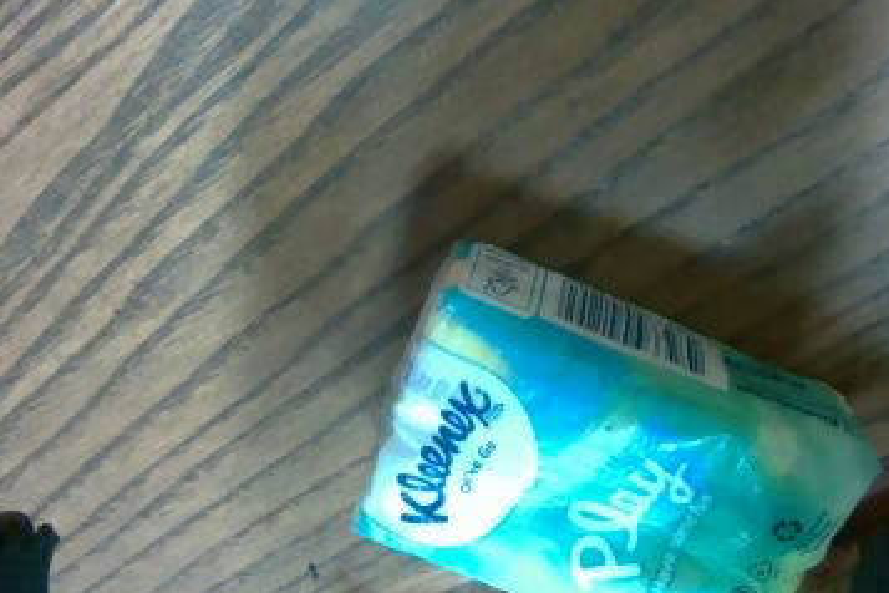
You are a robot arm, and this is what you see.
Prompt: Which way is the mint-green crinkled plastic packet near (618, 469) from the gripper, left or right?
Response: Right, I think.

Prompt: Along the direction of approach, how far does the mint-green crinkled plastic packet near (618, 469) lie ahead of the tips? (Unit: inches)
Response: That'd be 1.2 in.

